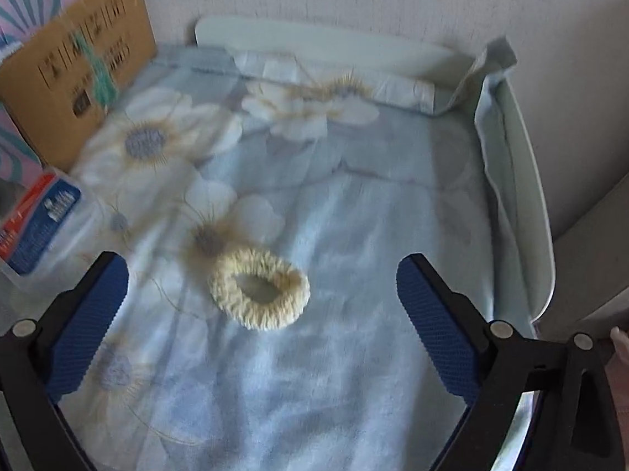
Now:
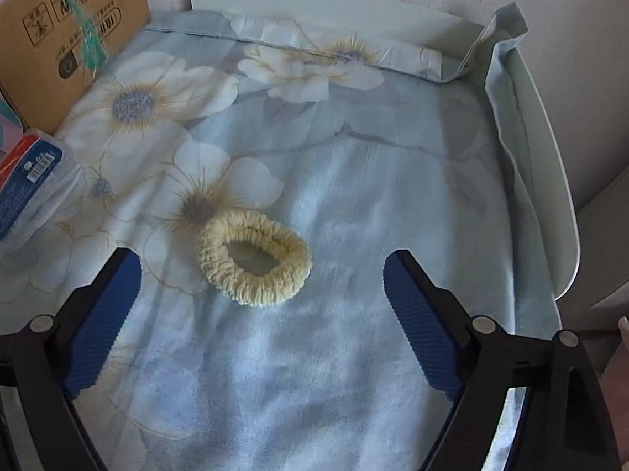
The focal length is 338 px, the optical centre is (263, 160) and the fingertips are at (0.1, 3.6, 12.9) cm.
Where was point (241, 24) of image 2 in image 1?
[244, 60]
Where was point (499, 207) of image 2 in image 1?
[483, 237]
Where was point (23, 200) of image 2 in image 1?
[47, 237]
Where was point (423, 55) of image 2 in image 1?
[416, 88]
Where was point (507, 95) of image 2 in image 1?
[496, 126]
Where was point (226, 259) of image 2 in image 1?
[235, 290]
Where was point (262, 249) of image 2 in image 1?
[267, 281]
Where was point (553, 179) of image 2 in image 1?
[534, 208]
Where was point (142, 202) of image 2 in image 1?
[158, 237]
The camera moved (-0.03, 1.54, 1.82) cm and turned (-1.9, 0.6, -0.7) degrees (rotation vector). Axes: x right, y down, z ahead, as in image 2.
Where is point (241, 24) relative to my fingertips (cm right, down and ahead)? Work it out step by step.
Same point in image 1: (244, 60)
Lens distortion: too large to triangulate
Depth ≈ 25.7 cm
Right of the camera ≈ -1.8 cm
Down from the camera ≈ -11.0 cm
Offset = (right, down, depth) − fingertips = (-1.8, -11.0, 25.7) − (0.1, 3.6, 12.9) = (-1.9, -14.6, 12.8) cm
Between the fingers? no
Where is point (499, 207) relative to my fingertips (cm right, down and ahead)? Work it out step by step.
Same point in image 1: (483, 237)
Lens distortion: too large to triangulate
Depth ≈ 15.0 cm
Right of the camera ≈ 12.9 cm
Down from the camera ≈ 2.6 cm
Offset = (right, down, depth) − fingertips = (12.9, 2.6, 15.0) − (0.1, 3.6, 12.9) = (12.8, -1.0, 2.1) cm
Between the fingers? no
